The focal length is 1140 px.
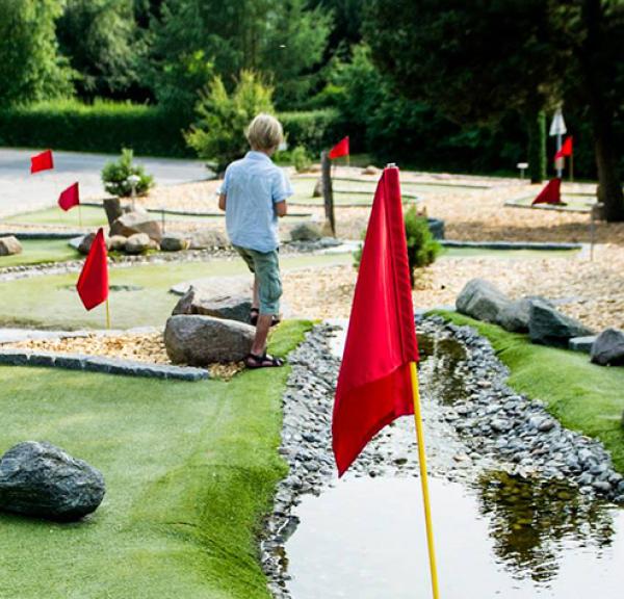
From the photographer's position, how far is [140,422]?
24.7ft

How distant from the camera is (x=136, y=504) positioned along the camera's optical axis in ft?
19.4

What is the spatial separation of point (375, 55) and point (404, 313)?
1714cm

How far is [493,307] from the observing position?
11.2m

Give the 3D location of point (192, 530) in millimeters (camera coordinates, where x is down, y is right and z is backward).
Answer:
(1149, -591, -5641)

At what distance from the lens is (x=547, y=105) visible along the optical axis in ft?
67.5

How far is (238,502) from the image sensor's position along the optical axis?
6.25 metres

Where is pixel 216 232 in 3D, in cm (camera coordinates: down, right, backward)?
(-106, -150, -1795)

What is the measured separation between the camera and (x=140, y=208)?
67.3 ft

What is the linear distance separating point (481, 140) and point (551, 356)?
30.8 metres

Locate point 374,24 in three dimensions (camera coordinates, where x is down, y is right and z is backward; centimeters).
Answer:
(-505, 116, -2086)

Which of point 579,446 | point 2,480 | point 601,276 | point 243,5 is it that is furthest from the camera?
point 243,5

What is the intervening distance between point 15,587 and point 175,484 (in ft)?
5.05

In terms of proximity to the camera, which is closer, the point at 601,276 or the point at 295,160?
the point at 601,276

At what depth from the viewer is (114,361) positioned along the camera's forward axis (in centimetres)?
897

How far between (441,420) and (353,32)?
46.2 meters

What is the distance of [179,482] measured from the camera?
6273mm

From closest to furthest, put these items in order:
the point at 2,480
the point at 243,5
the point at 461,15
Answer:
the point at 2,480 → the point at 461,15 → the point at 243,5

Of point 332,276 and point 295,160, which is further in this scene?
point 295,160

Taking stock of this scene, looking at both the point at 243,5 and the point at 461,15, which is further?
the point at 243,5

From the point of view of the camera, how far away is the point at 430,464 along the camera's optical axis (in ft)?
24.8

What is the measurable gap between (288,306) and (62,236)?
24.2 ft

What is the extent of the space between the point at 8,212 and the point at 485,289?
47.3 ft
